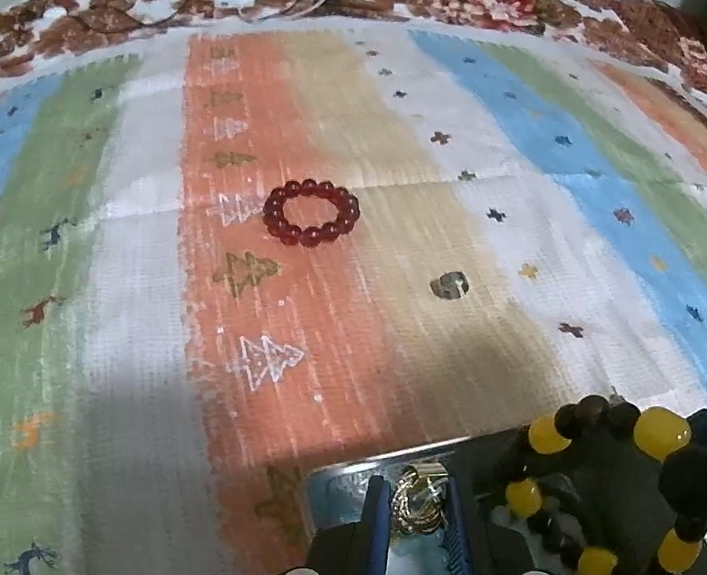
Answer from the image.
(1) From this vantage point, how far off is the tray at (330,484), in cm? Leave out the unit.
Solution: 15
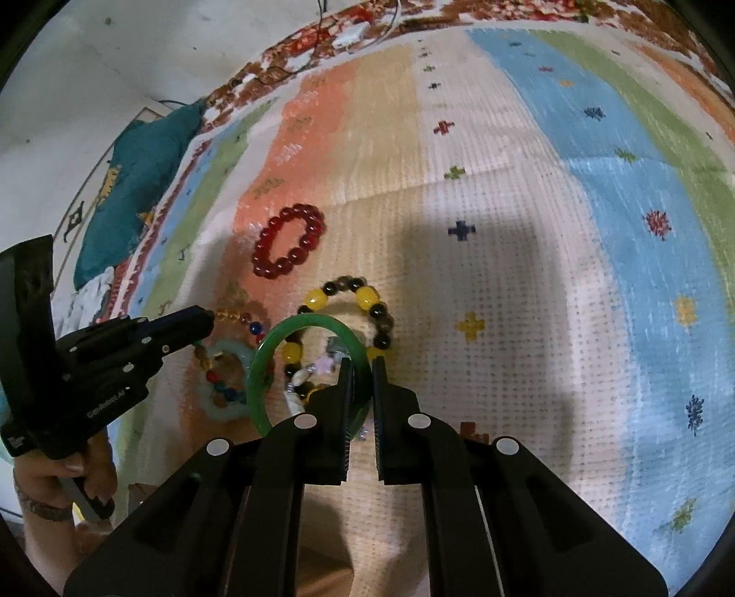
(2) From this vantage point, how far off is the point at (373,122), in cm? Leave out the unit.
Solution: 26
